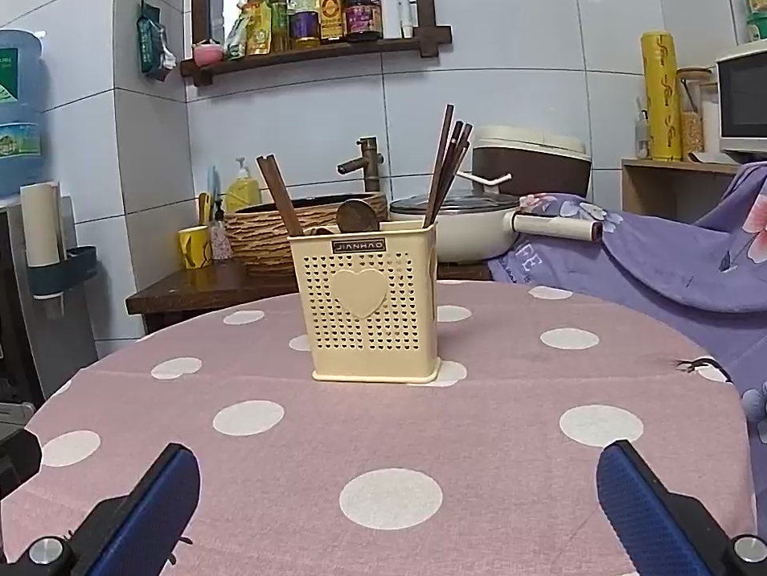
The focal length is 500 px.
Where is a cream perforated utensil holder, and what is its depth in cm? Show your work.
Pixel: (363, 285)
Edge pixels: (302, 304), (434, 301)
Size in the image = √((434 − 302)² + (304 − 301)²) = 132 px
True size ≈ 13.3 cm
Distance = focal length × true size ÷ size in the image = 500 × 13.3 ÷ 132 = 50.4 cm
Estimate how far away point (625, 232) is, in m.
0.88
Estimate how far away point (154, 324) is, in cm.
106.7
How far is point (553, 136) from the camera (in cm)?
115.4
